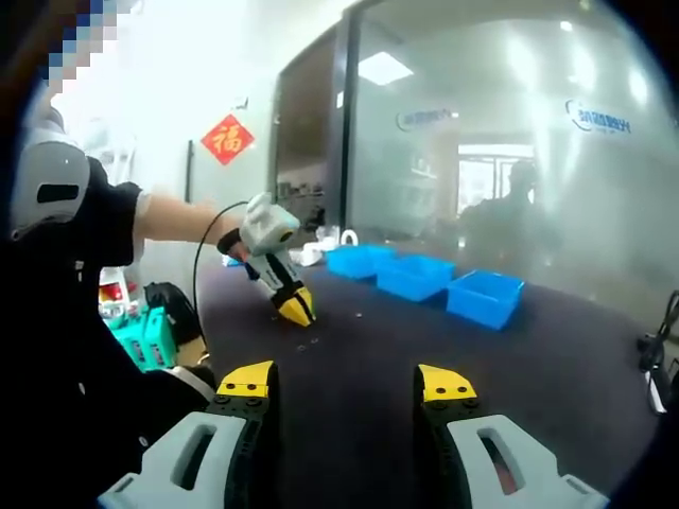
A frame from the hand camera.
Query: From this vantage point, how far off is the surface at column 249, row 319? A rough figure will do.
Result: 32 cm.
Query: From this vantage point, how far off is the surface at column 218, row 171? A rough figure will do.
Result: 144 cm.
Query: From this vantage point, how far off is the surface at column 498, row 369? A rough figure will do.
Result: 20 cm.
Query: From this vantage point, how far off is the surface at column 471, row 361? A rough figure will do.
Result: 23 cm.
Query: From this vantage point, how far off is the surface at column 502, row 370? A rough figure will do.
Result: 20 cm.
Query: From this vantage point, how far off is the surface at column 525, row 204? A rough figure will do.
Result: 47 cm.
